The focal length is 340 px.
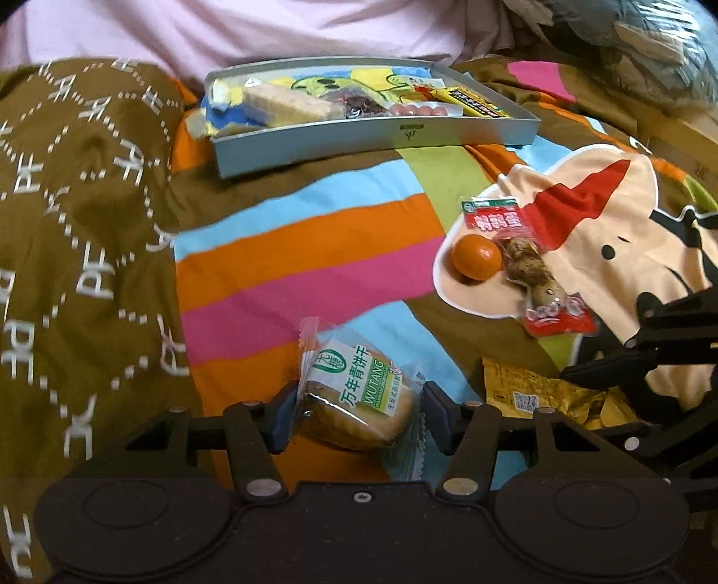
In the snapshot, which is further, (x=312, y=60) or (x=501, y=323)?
(x=312, y=60)

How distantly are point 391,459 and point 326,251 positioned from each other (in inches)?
5.29

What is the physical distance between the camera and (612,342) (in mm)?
181

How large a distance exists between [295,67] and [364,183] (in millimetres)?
284

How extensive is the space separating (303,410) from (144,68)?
0.355m

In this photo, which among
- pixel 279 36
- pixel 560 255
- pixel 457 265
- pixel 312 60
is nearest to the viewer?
pixel 457 265

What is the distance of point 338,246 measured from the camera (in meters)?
0.219

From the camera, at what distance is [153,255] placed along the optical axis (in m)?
0.190

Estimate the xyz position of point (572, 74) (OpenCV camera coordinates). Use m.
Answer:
(0.323, -0.363, 0.344)

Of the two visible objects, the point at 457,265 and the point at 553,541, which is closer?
the point at 553,541

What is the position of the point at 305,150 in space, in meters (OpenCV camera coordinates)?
(-0.045, -0.128, 0.244)

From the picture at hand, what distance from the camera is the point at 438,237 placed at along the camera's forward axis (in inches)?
9.69

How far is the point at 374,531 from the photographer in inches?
1.86

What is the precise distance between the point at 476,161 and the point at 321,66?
278 millimetres

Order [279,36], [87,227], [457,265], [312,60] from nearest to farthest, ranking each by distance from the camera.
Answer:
[87,227] < [457,265] < [279,36] < [312,60]

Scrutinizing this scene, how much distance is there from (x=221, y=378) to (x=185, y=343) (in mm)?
32

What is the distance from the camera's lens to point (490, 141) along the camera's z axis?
30.4 cm

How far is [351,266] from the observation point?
0.214 m

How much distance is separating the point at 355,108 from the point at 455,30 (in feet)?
1.293

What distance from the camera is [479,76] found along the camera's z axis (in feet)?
1.207

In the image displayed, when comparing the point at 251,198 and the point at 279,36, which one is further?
the point at 279,36

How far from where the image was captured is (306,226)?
0.727 feet

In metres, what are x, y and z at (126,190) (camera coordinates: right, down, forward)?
(-0.160, -0.081, 0.175)
